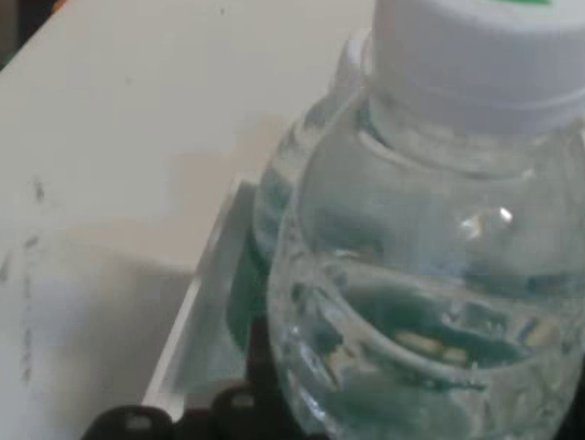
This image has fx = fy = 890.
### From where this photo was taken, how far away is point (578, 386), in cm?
15 cm.

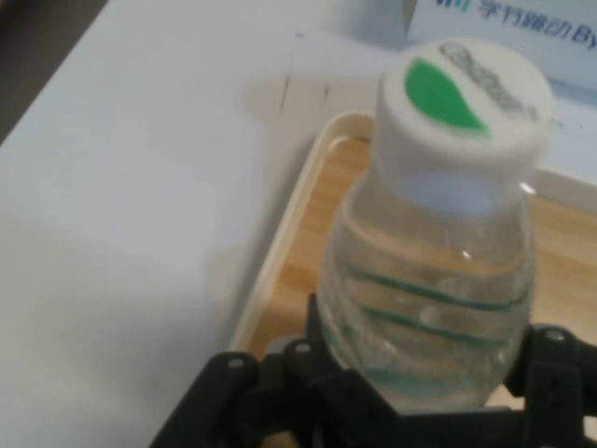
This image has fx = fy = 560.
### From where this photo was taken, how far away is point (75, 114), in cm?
30 cm.

